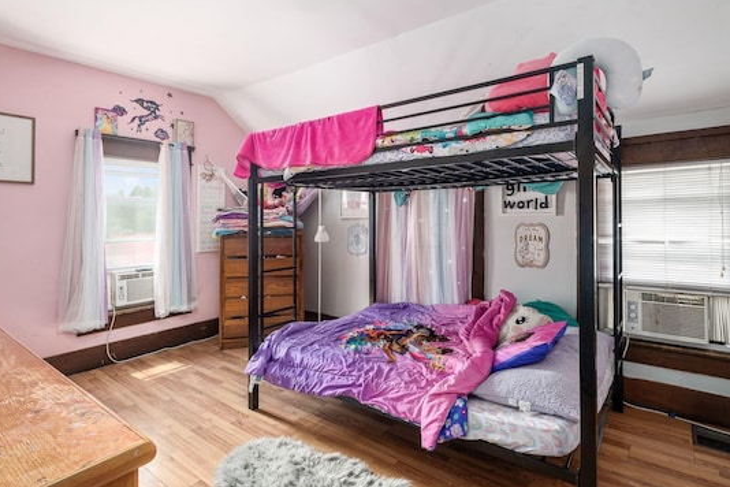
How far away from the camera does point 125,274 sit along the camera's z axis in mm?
3562

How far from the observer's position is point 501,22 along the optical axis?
2327 mm

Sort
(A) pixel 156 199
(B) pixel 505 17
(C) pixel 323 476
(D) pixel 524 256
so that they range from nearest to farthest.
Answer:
(C) pixel 323 476 → (B) pixel 505 17 → (D) pixel 524 256 → (A) pixel 156 199

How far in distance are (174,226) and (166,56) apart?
1527 millimetres

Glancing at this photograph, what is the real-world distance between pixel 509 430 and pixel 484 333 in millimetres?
751

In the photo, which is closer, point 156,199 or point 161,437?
point 161,437

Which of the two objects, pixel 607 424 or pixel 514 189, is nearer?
pixel 607 424

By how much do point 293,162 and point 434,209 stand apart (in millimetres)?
1540

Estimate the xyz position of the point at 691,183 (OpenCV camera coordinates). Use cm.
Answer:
(218, -40, 263)

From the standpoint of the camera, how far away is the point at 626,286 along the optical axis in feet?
9.47

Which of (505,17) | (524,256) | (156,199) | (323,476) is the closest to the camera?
(323,476)

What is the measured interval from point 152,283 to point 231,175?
1413 millimetres

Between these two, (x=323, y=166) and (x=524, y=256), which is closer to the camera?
(x=323, y=166)

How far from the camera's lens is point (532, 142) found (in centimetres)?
168

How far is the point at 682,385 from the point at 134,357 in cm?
441

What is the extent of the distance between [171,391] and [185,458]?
3.10ft

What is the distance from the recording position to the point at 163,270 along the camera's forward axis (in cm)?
373

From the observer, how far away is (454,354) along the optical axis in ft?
7.60

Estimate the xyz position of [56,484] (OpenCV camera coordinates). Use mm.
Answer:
(-500, 390, 628)

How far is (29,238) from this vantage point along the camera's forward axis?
3.01 m

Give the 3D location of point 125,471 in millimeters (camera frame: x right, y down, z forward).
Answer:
(-434, 410, 702)

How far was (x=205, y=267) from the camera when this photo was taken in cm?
418

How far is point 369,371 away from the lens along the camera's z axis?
221cm
